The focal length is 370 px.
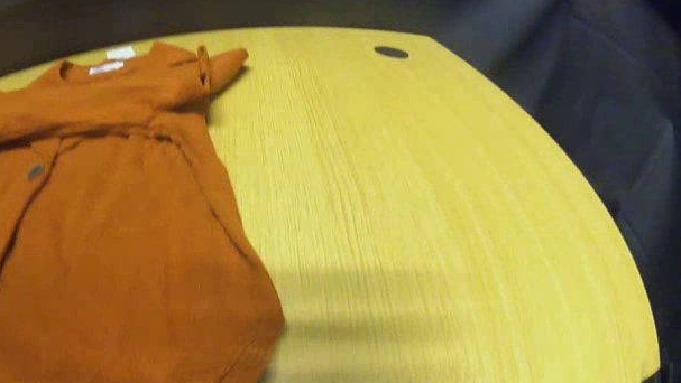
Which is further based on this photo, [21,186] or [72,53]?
[72,53]

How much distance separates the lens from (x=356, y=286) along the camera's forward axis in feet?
0.671

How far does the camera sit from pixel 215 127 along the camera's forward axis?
0.312 meters

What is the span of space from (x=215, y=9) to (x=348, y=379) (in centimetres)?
61.3

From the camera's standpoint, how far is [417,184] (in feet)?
0.936

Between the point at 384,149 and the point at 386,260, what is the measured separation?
12.9 centimetres

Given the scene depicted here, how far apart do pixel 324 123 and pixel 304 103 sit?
0.045m

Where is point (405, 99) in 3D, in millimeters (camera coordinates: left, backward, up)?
(-82, -403, 121)

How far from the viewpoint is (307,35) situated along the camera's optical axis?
0.558 meters

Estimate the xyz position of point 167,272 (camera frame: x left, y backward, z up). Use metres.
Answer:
(0.098, -0.183, -0.052)

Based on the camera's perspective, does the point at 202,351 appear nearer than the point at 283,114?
Yes

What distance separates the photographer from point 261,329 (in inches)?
6.67

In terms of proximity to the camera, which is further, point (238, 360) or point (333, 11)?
point (333, 11)

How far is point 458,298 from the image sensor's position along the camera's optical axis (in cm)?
21.0

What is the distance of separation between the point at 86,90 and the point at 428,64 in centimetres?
45.9

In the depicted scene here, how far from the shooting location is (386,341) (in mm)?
180

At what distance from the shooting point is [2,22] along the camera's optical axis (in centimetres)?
36.1

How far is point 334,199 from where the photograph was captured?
0.843 ft

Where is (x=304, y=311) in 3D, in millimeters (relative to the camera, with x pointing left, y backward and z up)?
(17, -186, -74)

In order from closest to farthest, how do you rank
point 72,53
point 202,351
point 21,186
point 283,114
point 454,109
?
point 202,351 → point 21,186 → point 283,114 → point 454,109 → point 72,53

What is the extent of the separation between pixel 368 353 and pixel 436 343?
4.3 cm

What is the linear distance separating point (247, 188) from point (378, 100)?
0.687ft

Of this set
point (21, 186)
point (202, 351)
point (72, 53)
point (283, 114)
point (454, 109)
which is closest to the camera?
point (202, 351)
